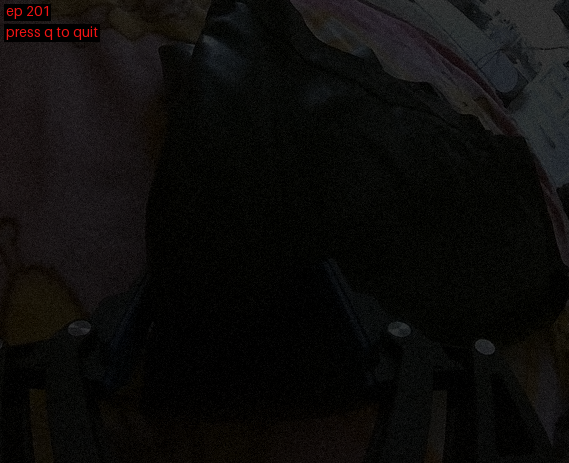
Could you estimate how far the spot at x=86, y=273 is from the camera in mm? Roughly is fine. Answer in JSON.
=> {"answer_mm": 112}
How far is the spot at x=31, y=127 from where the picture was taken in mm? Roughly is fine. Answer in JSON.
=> {"answer_mm": 124}
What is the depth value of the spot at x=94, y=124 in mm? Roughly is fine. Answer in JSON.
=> {"answer_mm": 144}
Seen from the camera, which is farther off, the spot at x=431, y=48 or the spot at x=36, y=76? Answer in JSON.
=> {"answer": "spot at x=431, y=48"}
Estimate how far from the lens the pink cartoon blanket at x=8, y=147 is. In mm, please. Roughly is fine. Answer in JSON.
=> {"answer_mm": 114}
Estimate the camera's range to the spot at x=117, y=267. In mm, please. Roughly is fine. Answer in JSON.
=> {"answer_mm": 120}
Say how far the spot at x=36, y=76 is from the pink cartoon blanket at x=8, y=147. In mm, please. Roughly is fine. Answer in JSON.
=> {"answer_mm": 63}
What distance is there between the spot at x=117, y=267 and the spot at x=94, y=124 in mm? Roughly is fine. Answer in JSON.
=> {"answer_mm": 86}
